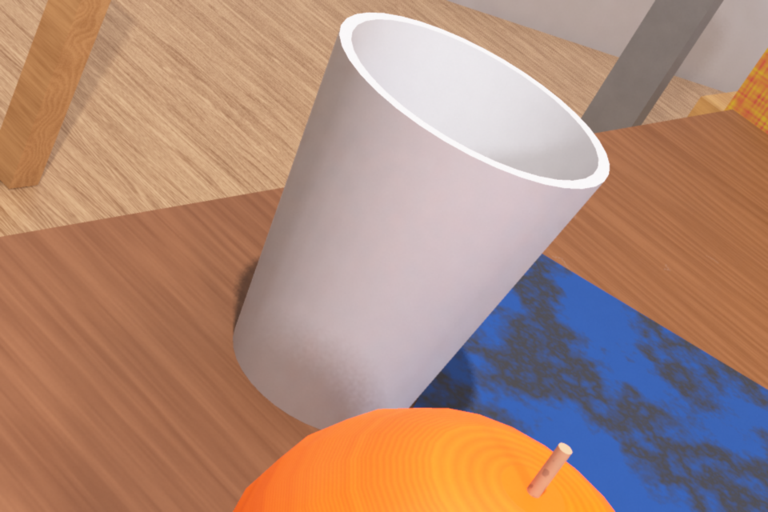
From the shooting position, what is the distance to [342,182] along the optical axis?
11.09 inches

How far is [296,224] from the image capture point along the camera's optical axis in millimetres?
297

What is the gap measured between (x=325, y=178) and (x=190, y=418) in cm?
6.7

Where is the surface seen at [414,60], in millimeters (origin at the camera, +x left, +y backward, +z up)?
(-8, -324, 52)

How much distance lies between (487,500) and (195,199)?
2.04 meters

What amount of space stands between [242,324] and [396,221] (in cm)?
6.6

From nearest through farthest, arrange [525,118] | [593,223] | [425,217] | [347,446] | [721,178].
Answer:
1. [347,446]
2. [425,217]
3. [525,118]
4. [593,223]
5. [721,178]

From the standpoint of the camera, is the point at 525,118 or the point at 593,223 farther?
the point at 593,223

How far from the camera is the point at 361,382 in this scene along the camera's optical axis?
30.6cm

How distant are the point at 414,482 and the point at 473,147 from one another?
6.15 inches

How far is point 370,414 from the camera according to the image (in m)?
0.22

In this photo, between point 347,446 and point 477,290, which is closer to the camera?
point 347,446

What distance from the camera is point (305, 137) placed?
0.979 feet

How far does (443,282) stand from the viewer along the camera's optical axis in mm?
286

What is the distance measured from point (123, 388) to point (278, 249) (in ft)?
0.17

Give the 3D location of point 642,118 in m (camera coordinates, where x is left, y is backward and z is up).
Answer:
(-0.432, -2.046, 0.230)

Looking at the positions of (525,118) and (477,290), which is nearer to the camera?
(477,290)

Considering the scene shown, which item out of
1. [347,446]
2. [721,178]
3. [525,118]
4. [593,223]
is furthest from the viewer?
[721,178]

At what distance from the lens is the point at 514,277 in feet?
0.98

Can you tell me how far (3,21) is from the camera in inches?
94.52

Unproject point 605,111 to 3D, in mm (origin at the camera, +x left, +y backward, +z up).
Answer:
(-370, -2054, 242)

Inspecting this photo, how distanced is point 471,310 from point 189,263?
0.307 ft

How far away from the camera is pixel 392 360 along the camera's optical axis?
302mm
